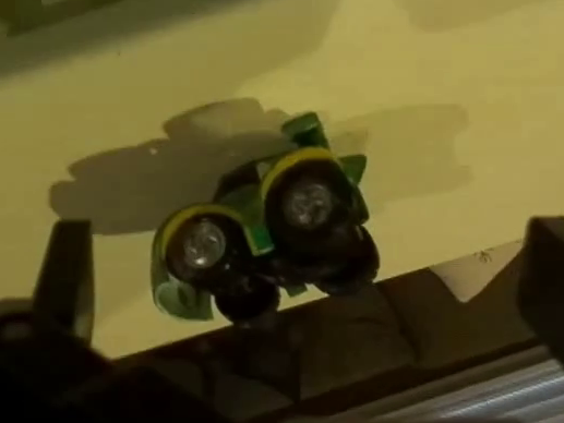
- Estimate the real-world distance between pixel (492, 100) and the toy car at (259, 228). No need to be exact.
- roughly 0.11 m
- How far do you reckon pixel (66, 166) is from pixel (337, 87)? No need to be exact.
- Approximately 0.09 m.
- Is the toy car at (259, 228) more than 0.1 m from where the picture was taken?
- Yes
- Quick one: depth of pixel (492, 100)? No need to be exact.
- Depth: 0.31 m.
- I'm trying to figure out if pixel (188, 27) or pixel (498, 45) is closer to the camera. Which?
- Pixel (188, 27), it seems.
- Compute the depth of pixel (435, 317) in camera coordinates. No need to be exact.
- About 2.28 m.
